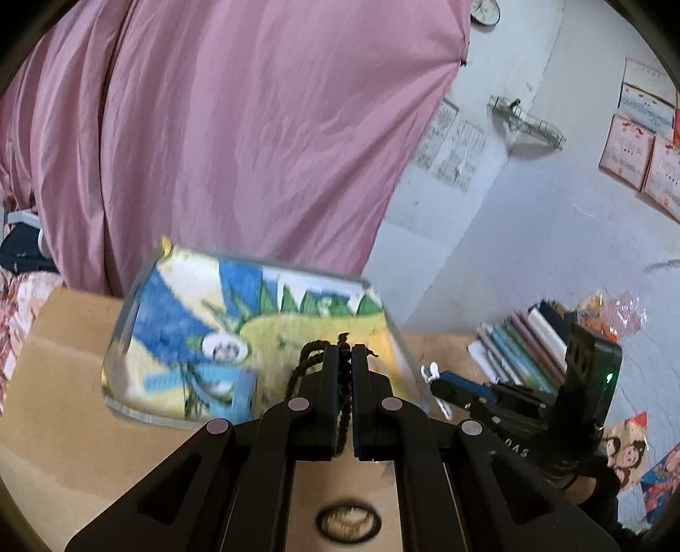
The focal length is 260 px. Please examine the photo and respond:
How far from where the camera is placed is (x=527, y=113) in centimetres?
70.5

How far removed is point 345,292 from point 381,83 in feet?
1.997

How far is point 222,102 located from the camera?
52.0 centimetres

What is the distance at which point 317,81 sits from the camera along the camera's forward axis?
21.16 inches

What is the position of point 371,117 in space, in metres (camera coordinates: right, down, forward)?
(0.086, -0.487, 0.637)

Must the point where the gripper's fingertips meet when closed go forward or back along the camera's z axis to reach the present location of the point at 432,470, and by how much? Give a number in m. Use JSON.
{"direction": "back", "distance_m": 0.084}

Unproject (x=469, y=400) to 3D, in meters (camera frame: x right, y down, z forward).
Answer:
(0.100, 0.089, 0.174)

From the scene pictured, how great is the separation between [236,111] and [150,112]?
0.252 meters

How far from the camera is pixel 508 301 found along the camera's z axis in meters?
0.879

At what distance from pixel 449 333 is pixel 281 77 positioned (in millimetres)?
1189

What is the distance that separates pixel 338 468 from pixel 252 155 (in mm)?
737

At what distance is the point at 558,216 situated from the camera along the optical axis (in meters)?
0.699

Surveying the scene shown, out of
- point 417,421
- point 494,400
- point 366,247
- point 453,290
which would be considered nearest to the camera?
point 417,421

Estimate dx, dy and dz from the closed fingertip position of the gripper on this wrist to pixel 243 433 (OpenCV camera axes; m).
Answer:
(-0.029, 0.008, -0.066)

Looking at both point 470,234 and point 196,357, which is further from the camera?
point 470,234

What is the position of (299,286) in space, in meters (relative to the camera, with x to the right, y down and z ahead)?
(-0.066, -0.001, 0.407)

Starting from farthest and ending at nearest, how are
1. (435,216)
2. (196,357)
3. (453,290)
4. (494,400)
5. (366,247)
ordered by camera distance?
(453,290) > (435,216) > (366,247) > (196,357) > (494,400)

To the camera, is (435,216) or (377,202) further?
(435,216)

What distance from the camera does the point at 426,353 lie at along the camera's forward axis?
41.8 cm

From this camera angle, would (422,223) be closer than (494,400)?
No

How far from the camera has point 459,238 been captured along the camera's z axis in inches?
43.89

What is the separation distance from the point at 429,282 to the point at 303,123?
3.066ft

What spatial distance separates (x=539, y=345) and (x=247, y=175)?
2.816 ft

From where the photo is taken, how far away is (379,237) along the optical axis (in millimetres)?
1003

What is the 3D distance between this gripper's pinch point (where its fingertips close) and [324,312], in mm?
261

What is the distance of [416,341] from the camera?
0.433m

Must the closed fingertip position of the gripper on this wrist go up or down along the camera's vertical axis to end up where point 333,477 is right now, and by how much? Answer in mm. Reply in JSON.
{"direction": "down", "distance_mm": 149}
